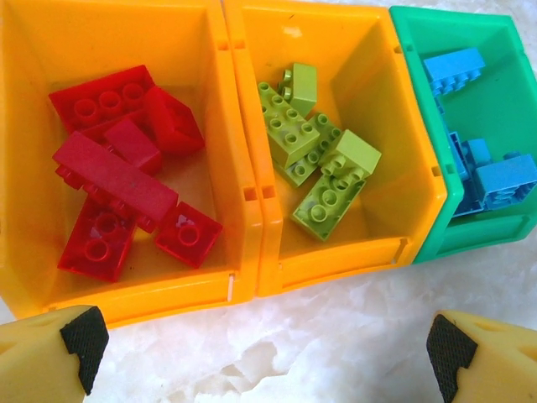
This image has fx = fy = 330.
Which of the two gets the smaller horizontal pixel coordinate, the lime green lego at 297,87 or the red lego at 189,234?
the red lego
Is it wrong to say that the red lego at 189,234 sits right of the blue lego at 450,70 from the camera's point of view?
yes
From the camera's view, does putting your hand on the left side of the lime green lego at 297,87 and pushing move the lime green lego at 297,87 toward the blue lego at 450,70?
yes
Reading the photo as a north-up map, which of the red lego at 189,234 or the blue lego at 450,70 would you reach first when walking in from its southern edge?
the red lego
